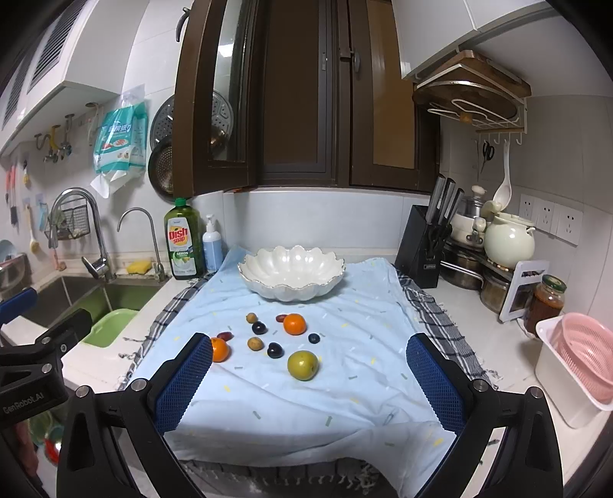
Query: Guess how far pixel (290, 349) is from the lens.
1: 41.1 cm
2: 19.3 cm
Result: 1
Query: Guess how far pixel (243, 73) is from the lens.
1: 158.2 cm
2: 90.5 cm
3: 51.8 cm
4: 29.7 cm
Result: 3
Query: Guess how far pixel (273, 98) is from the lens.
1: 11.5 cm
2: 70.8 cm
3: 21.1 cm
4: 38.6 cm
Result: 2
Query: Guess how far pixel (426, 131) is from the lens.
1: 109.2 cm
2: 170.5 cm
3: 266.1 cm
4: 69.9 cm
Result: 4
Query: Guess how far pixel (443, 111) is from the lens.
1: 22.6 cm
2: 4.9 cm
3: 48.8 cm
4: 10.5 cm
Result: 3
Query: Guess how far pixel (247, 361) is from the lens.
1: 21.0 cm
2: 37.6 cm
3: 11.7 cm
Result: 2
